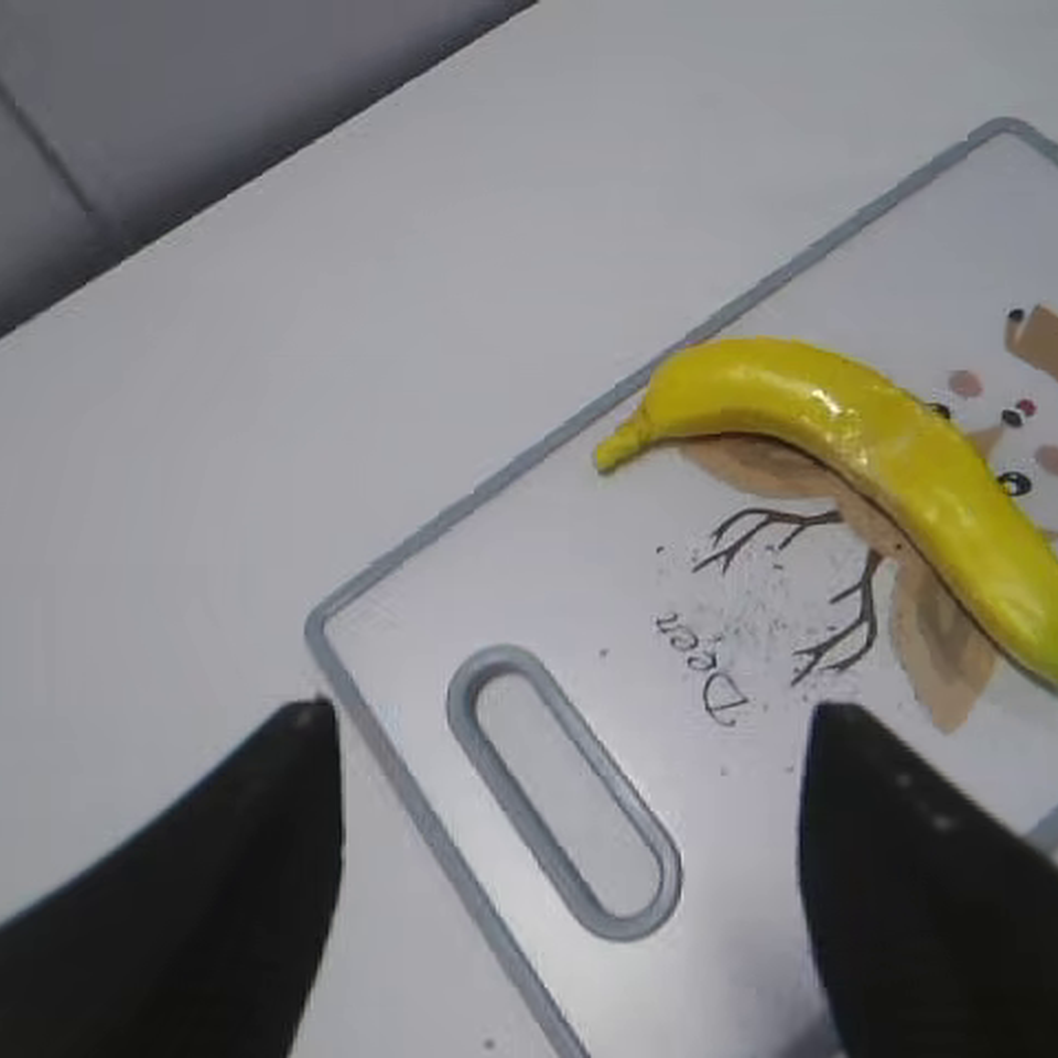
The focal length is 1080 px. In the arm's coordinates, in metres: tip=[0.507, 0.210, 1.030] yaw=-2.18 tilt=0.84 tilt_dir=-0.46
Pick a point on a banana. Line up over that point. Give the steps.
Banana: pixel (801, 395)
Where the gripper would land: (690, 959)
Offset right in the image ≈ 0.050 m
Offset up in the image ≈ 0.184 m
Image right, in the arm's axes = (cos(yaw), sin(yaw)) = (cos(-2.18), sin(-2.18)) = (-0.572, -0.820)
Image up, in the arm's axes = (-sin(yaw), cos(yaw)) = (0.820, -0.572)
Move = offset right × image right + offset up × image up = 0.050 × (-0.572, -0.820) + 0.184 × (0.820, -0.572) = (0.122, -0.146) m
Target = tip + move = (0.507, 0.210) + (0.122, -0.146) = (0.629, 0.064) m
Distance to move = √(0.122² + (-0.146)²) = 0.190 m
Lined up to begin with (within 0.02 m)? 0.190 ≥ 0.02, so no
